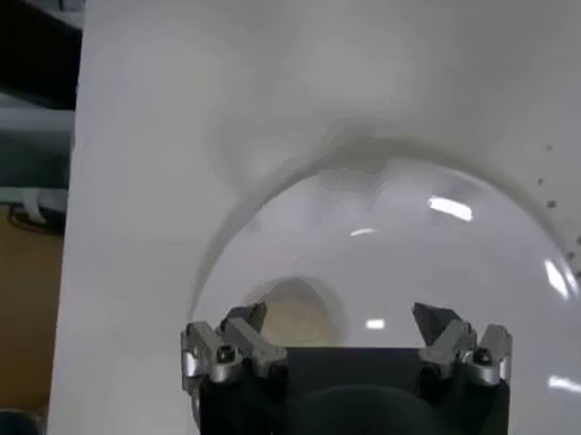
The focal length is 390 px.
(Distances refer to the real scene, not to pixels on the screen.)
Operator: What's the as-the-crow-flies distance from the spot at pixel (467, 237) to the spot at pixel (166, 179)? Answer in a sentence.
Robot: A straight line from the spot at pixel (467, 237) to the spot at pixel (166, 179) would be 10.0 inches long.
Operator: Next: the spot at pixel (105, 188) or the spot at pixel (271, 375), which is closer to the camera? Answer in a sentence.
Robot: Measured from the camera, the closer of the spot at pixel (105, 188) and the spot at pixel (271, 375) is the spot at pixel (271, 375).
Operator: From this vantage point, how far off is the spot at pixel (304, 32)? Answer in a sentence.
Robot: The distance between the camera and the spot at pixel (304, 32) comes out to 13.4 inches.
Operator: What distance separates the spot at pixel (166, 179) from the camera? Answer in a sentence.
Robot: The range from the camera to the spot at pixel (166, 179) is 13.3 inches.
